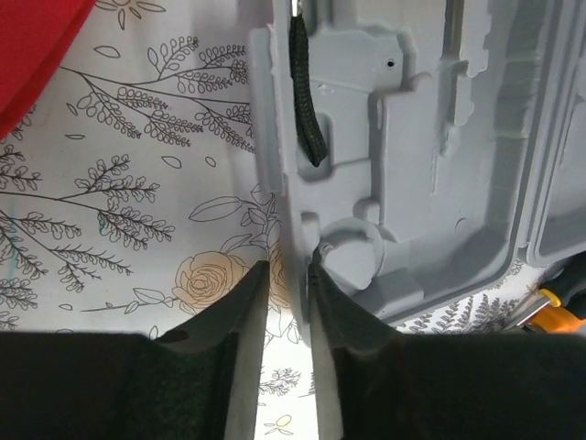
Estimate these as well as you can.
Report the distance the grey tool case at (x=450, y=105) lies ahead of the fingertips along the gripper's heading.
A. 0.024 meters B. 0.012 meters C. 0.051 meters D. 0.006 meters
C
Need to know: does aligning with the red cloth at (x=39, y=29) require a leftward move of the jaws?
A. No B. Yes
B
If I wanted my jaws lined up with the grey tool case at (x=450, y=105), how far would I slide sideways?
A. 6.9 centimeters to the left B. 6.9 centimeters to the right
B
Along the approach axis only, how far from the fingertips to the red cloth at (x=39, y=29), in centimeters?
1.2 centimeters
